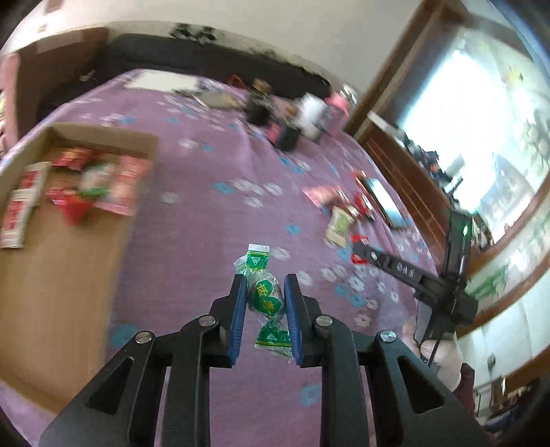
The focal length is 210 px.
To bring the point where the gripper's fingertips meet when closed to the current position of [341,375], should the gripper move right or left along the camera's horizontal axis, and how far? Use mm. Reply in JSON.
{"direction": "right", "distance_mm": 22}

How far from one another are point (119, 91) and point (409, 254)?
767 mm

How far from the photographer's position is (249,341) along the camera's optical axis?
0.527 feet

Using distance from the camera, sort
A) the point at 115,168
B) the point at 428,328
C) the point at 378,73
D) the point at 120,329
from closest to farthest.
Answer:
the point at 120,329 → the point at 428,328 → the point at 115,168 → the point at 378,73

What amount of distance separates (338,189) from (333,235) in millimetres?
142

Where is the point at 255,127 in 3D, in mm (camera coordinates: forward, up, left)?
(446, 224, 21)

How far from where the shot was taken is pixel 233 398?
0.121 m

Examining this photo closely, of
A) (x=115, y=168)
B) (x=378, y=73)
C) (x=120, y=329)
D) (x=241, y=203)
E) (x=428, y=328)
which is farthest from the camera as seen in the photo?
(x=378, y=73)

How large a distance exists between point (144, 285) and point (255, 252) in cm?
10.2

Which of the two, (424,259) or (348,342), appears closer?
(348,342)

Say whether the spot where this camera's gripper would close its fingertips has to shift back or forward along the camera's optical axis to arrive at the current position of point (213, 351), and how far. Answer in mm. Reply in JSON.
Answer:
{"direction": "back", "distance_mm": 67}

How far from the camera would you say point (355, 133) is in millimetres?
1510

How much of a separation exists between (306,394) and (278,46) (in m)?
1.907

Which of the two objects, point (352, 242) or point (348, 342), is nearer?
point (348, 342)

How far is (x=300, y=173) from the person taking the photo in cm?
38.2

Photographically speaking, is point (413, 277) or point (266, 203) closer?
point (413, 277)

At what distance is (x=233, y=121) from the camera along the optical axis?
42.2cm

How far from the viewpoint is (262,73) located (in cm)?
123.8

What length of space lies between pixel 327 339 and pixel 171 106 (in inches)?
18.99

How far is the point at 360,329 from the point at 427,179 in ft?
3.397

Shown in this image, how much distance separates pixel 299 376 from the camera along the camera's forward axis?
153mm

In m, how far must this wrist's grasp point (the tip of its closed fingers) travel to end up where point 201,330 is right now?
0.066

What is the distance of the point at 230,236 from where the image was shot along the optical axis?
0.743 ft

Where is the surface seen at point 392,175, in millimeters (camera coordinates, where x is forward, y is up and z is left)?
(1067, 299, -757)

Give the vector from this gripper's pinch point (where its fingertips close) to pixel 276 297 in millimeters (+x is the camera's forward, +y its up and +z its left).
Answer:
(-23, -3, -6)

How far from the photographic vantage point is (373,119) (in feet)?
4.054

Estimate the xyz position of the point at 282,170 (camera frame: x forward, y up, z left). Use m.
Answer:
(0.359, 0.095, -0.030)
